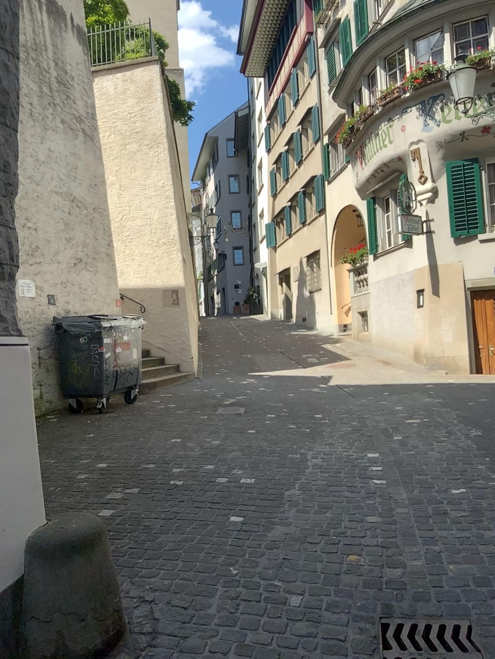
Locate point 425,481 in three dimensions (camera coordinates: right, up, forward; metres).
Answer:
(1.29, -1.12, 4.00)

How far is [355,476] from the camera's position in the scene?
4.21m

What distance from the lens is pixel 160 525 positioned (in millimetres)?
3336

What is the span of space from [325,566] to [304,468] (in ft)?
5.63

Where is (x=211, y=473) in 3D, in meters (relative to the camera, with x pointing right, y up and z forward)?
(-0.30, -1.17, 4.39)

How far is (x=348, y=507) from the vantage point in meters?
3.56

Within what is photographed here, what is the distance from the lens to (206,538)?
123 inches

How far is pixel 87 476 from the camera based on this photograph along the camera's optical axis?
4344 mm

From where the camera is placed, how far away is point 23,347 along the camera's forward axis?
215cm

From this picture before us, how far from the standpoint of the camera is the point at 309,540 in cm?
307

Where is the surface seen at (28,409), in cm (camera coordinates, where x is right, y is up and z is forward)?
(-87, -32, 218)

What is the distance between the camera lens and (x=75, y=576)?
2070 millimetres

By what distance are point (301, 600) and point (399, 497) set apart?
148cm

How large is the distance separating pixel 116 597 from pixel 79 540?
28 centimetres

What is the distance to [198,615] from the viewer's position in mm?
2340
